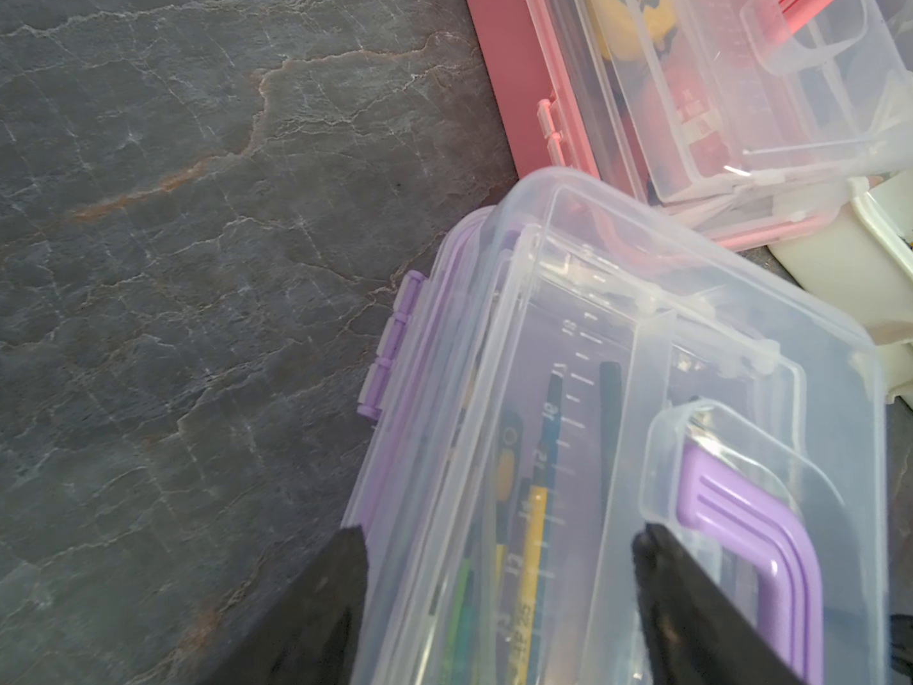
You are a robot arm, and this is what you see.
the pink toolbox at column 697, row 70 distance from fingertips - 0.183 m
